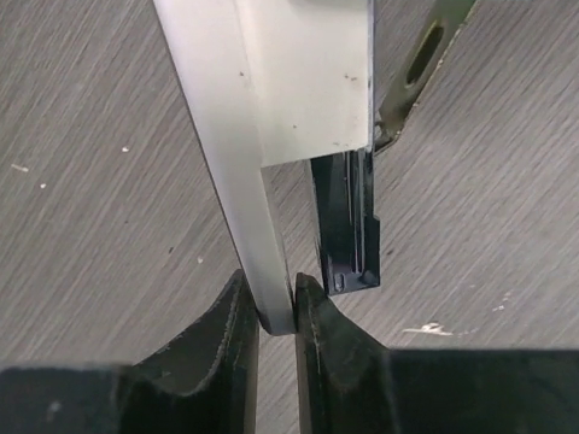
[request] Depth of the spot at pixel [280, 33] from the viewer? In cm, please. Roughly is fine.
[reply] Roughly 7 cm.
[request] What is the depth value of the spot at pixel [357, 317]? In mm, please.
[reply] Around 245 mm.
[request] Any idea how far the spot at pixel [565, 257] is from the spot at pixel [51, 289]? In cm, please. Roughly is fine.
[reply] Looks like 28 cm.
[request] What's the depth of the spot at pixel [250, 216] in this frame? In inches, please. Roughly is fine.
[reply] It's 4 in away.
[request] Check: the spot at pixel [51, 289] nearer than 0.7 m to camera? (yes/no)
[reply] Yes
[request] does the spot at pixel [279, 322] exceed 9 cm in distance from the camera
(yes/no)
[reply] Yes
